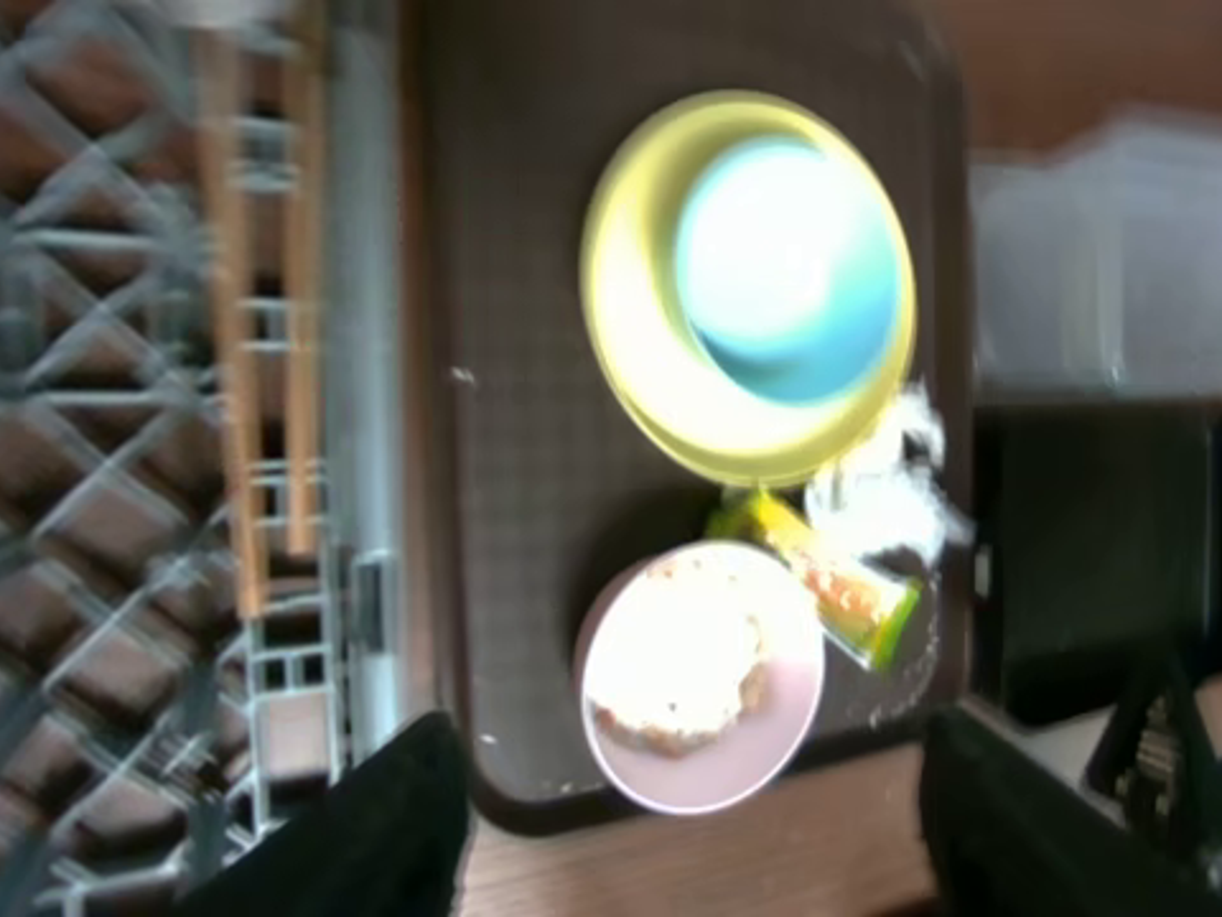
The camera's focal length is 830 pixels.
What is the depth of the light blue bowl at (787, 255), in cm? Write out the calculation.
Physical size ≈ 13.0 cm
Opposite edges: (787, 138), (787, 401)
Size in pixels = 401 - 138 = 263 px
Distance = focal length · physical size / size in pixels = 830 · 13.0 / 263 = 41.0 cm
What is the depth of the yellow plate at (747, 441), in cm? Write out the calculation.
Physical size ≈ 18.6 cm
Opposite edges: (659, 112), (831, 456)
Size in pixels = √((831 - 659)² + (456 - 112)²) = 385 px
Distance = focal length · physical size / size in pixels = 830 · 18.6 / 385 = 40.1 cm
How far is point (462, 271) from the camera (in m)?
0.354
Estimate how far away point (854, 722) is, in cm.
45.8
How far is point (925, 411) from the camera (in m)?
0.441
